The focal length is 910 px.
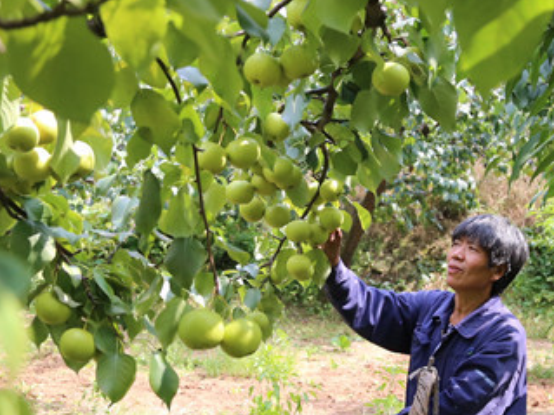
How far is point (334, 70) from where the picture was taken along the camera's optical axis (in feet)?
5.25

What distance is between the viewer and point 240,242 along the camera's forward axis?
7174 mm

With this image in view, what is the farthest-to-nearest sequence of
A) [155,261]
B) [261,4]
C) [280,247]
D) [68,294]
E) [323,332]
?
1. [323,332]
2. [155,261]
3. [280,247]
4. [68,294]
5. [261,4]

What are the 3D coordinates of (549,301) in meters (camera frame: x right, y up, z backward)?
(2.41, -0.83, -7.94)

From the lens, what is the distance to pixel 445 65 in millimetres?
1828

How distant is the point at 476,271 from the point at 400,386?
2774 millimetres

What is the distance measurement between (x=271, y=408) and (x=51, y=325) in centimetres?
339

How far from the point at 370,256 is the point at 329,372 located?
237 centimetres

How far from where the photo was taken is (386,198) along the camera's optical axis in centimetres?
685

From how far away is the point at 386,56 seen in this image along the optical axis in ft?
4.56

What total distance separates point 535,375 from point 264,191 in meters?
4.87

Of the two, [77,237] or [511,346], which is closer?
[77,237]

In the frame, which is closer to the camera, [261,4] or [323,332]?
[261,4]

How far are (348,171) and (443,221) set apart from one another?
675 centimetres

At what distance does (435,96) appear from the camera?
1.40 metres

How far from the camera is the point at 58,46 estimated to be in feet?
1.84

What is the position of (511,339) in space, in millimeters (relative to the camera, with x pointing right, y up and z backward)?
(653, -367, -2501)

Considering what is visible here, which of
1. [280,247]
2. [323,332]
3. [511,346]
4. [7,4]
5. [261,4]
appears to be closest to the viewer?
[7,4]

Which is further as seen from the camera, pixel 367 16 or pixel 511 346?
pixel 511 346

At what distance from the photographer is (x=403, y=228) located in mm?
7973

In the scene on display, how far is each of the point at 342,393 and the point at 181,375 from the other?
0.99 metres

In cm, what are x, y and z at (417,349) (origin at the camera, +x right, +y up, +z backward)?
(45, -45, -285)

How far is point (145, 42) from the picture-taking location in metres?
0.60
